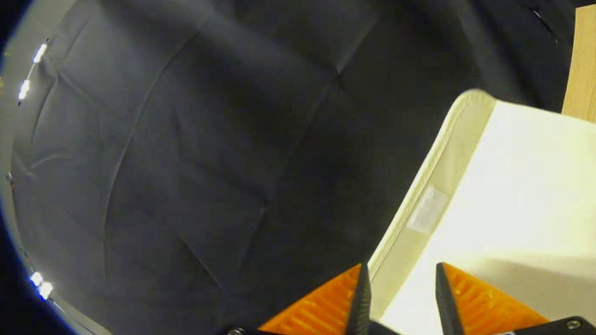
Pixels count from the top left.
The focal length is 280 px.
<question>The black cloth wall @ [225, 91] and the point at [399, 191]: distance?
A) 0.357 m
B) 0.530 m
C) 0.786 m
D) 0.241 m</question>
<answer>B) 0.530 m</answer>
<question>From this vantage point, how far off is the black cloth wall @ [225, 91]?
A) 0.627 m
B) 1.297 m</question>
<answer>A) 0.627 m</answer>
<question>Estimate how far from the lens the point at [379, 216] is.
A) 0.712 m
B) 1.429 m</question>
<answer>A) 0.712 m</answer>
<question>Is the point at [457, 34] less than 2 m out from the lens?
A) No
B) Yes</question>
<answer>B) Yes</answer>
